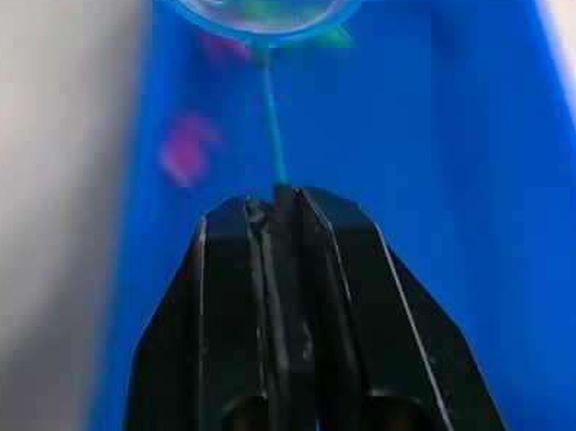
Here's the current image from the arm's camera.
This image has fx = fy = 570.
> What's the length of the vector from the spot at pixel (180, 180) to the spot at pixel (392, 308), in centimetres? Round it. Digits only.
17
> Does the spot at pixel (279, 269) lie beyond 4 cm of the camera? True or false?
True.
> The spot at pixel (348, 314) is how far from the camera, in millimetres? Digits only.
64
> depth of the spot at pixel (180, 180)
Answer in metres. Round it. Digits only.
0.23
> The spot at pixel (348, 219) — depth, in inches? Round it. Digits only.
3
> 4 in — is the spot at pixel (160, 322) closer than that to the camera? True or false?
True.
